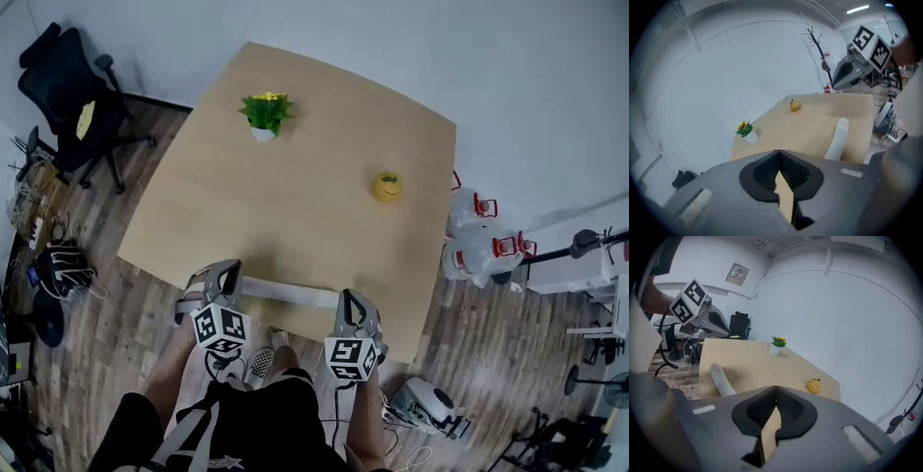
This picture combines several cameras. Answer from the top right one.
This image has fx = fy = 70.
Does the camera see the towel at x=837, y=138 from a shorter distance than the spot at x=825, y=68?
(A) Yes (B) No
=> (A)
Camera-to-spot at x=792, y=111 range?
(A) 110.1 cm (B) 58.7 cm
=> (B)
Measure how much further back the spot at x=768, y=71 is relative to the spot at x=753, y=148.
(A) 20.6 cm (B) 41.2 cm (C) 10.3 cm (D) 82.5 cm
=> (B)
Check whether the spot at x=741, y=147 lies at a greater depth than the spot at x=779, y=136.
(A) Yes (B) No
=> (A)
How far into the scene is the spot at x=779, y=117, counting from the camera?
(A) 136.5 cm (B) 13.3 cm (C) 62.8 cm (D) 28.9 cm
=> (C)
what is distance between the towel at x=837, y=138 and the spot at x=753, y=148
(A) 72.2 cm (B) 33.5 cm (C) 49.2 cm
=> (C)
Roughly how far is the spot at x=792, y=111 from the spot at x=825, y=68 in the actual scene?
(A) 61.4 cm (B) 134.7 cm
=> (B)
